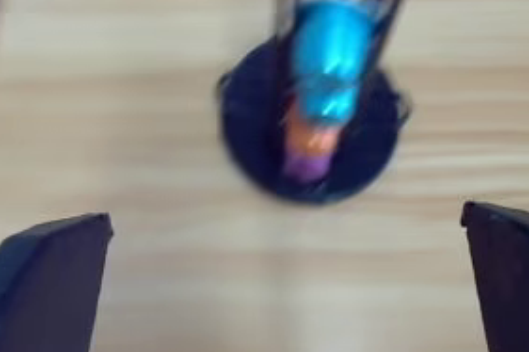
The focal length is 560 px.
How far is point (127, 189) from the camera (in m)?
0.329
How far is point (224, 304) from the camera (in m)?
0.319
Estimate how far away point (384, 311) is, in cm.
32.3
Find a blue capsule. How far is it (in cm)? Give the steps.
Location: (337, 27)
Edge pixels: (293, 56), (366, 66)
Apparent span = √((366 − 293)² + (66 − 56)²) = 74 px
Actual span ≈ 2.7 cm
Depth = focal length × actual span / apparent span = 560 × 2.7 / 74 = 20.4 cm
